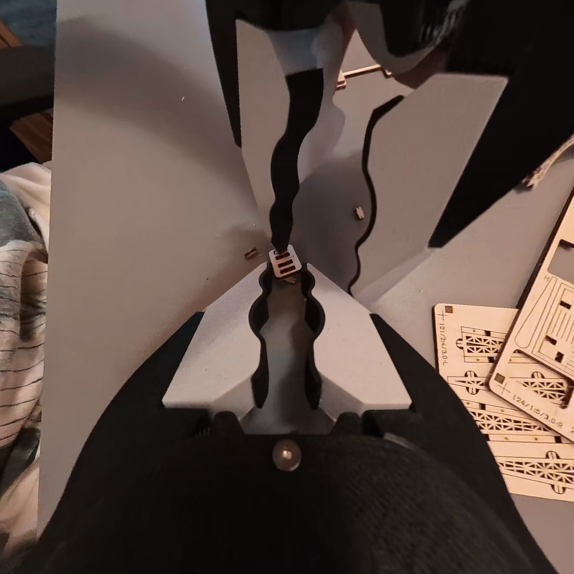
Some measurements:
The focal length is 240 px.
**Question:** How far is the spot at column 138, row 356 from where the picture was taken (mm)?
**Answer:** 147mm

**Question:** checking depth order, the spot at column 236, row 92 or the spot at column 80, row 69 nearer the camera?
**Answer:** the spot at column 236, row 92

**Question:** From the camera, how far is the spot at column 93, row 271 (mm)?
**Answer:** 165mm

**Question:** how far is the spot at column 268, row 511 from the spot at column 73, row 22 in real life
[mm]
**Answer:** 424mm

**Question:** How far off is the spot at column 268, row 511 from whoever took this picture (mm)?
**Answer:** 42mm

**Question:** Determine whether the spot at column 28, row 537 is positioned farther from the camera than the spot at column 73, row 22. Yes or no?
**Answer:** no

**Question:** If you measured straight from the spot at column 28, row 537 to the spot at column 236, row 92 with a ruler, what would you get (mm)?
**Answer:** 323mm

